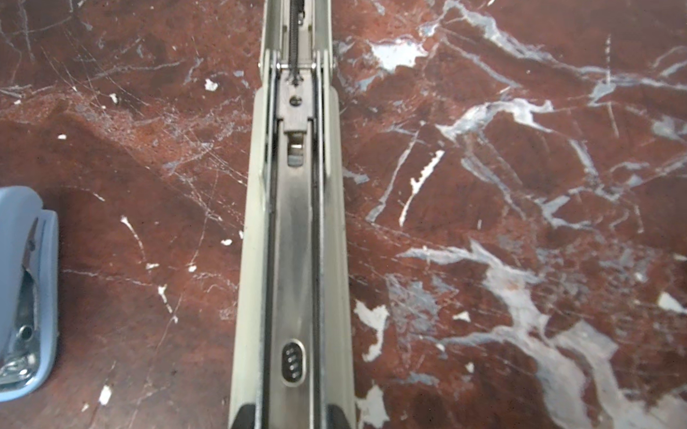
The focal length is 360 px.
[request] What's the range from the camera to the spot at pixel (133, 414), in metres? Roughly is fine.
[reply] 0.10
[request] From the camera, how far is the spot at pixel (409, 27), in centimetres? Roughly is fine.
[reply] 16
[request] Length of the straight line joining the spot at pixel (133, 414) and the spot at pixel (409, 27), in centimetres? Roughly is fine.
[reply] 17
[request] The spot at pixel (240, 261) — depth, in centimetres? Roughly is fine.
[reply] 12
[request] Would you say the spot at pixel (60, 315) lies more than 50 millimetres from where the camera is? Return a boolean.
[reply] True
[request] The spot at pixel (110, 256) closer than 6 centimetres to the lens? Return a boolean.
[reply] False
